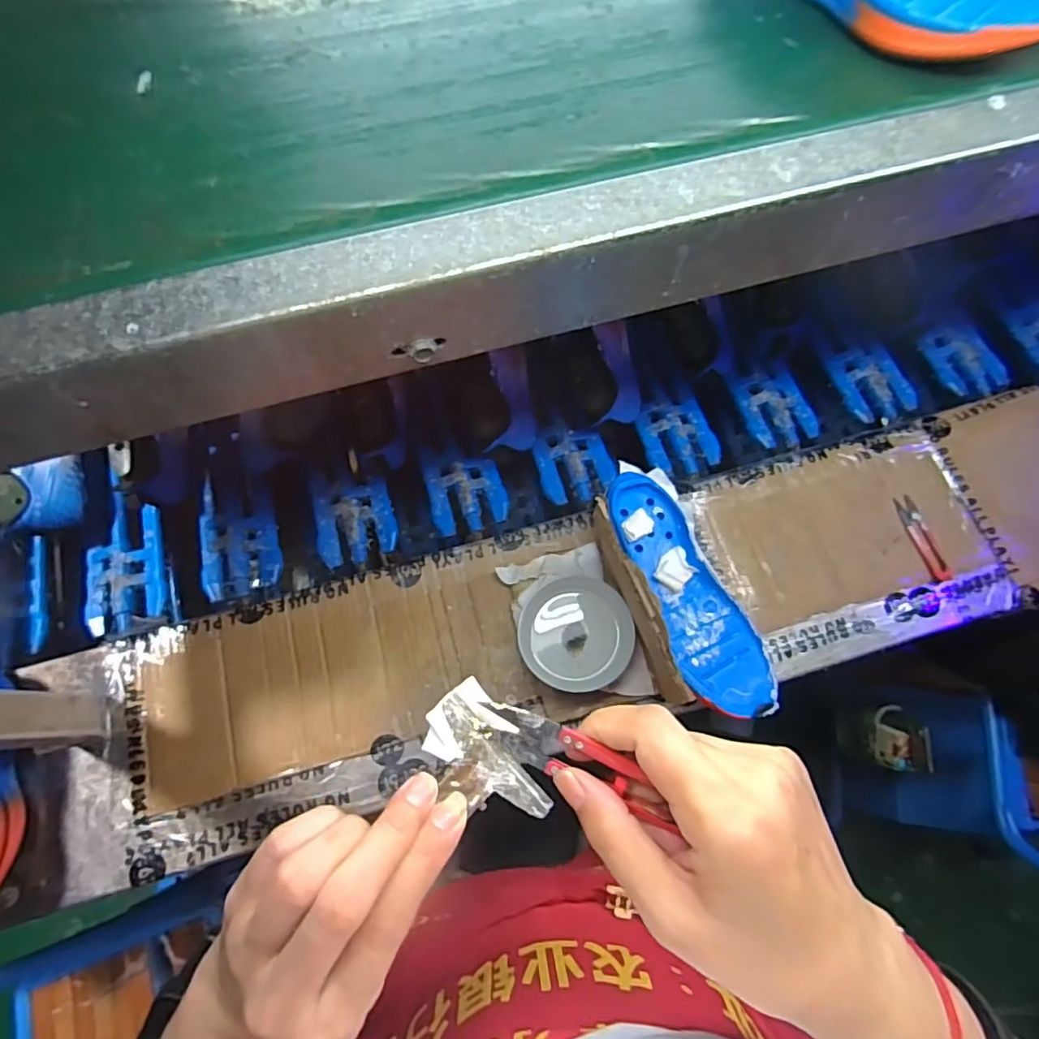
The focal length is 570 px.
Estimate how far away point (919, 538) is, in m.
0.65
